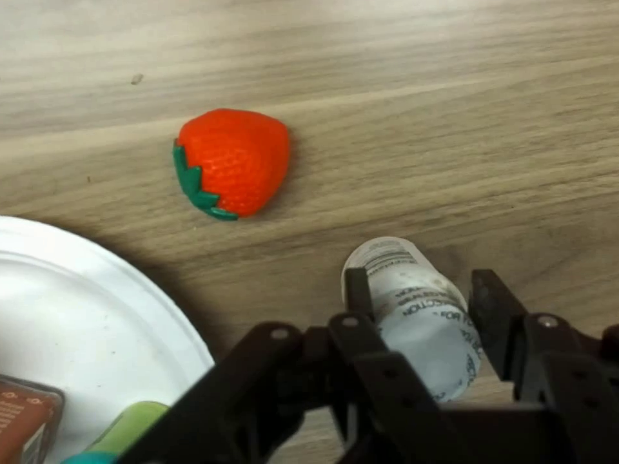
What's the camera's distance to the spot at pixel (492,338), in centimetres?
14.3 cm, roughly.

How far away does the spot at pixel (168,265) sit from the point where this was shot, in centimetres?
Depth: 23.7 cm.

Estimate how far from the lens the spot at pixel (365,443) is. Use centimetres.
Roughly 8.6 cm.

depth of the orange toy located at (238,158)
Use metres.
Around 0.185 m.

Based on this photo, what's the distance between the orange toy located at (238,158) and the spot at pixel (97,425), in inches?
6.7 in or so.

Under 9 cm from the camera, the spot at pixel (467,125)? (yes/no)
no

